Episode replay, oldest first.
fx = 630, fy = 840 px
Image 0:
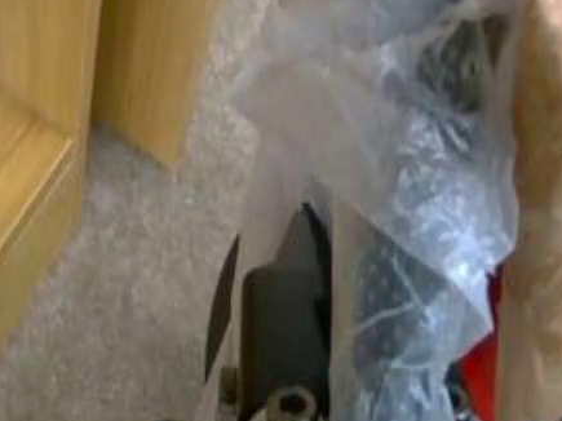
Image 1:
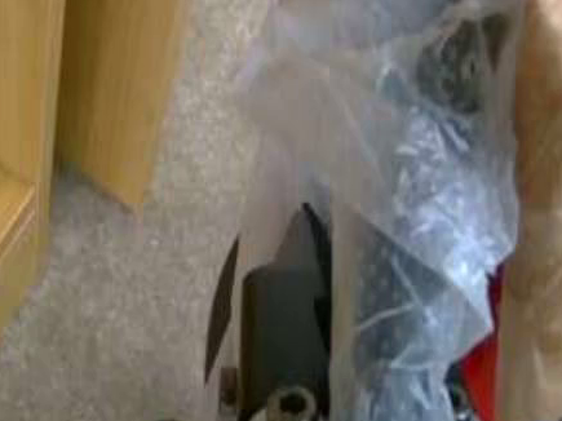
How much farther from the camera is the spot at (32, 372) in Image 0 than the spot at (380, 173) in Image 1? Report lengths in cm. 33.0cm
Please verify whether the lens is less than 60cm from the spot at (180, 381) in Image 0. yes
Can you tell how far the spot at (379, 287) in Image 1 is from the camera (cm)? 10.1cm
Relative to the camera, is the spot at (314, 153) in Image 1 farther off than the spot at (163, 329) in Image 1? no
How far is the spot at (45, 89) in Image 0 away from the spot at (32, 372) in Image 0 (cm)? 14.9cm
